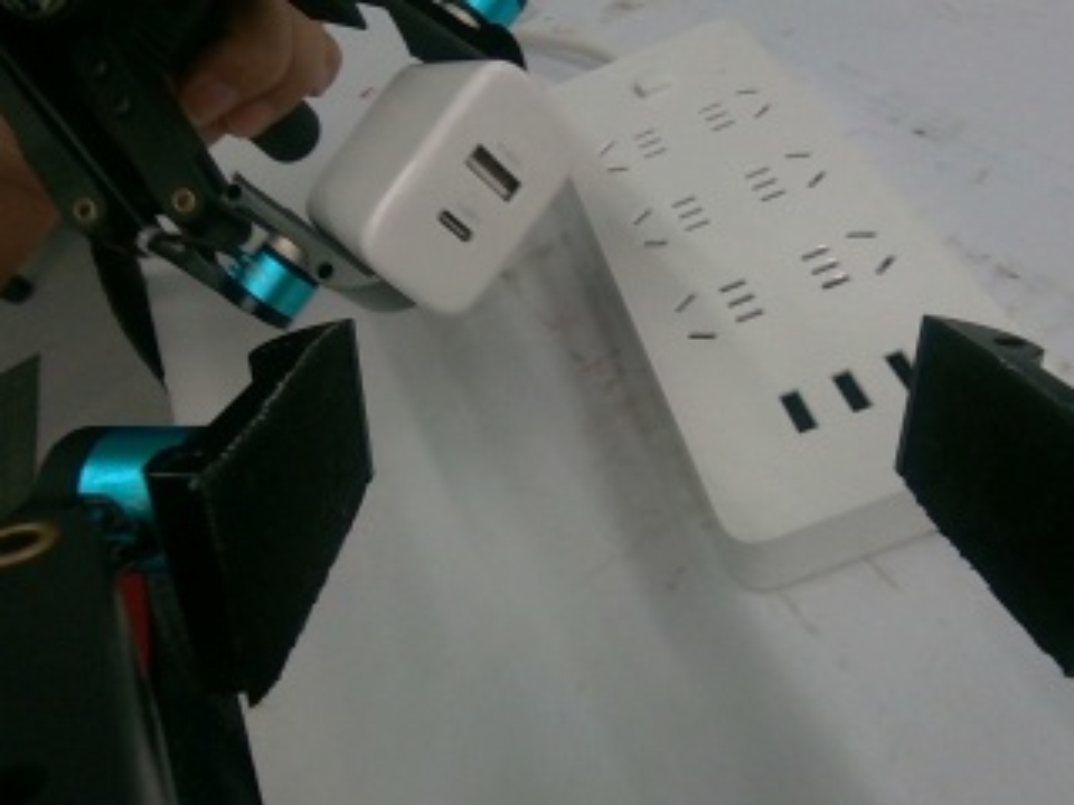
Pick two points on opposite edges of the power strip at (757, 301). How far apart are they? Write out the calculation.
Real size ~ 8.6 cm
Edges: (644, 347), (931, 232)
Size in pixels = sqrt((931 - 644)**2 + (347 - 232)**2) = 309 px
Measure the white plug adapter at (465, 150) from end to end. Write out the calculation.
Real size ~ 4.7 cm
Edges: (375, 269), (524, 74)
Size in pixels = sqrt((524 - 375)**2 + (269 - 74)**2) = 245 px
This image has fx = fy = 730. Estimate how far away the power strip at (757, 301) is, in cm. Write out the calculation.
Distance = focal length * real size / size in pixels = 730 * 8.6 / 309 = 20.3 cm
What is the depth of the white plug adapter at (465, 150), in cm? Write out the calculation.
Distance = focal length * real size / size in pixels = 730 * 4.7 / 245 = 14.0 cm
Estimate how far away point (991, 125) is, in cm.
26.0
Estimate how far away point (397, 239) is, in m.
0.137
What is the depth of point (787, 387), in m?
0.186
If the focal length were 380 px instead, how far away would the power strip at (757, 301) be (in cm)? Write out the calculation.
Distance = focal length * real size / size in pixels = 380 * 8.6 / 309 = 10.6 cm
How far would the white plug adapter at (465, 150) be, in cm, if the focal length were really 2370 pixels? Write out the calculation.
Distance = focal length * real size / size in pixels = 2370 * 4.7 / 245 = 45.5 cm
